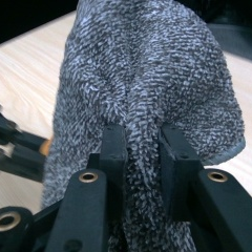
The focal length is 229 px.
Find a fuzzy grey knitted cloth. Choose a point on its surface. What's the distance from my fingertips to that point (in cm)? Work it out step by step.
Where the fingertips would meet: pixel (137, 139), depth ≈ 11.2 cm
Fuzzy grey knitted cloth: pixel (144, 79), depth ≈ 9.9 cm
Ahead = object depth - fingertip depth = 9.9 - 11.2 = -1.3 cm
Right of the fingertips ≈ 0.2 cm
Down from the fingertips ≈ -2.7 cm
Distance = sqrt(ahead^2 + right^2 + down^2) = sqrt((-1.3)^2 + 0.2^2 + (-2.7)^2) = 3.0 cm
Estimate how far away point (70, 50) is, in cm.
12.1
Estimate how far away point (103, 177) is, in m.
0.068
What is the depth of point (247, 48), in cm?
162.5
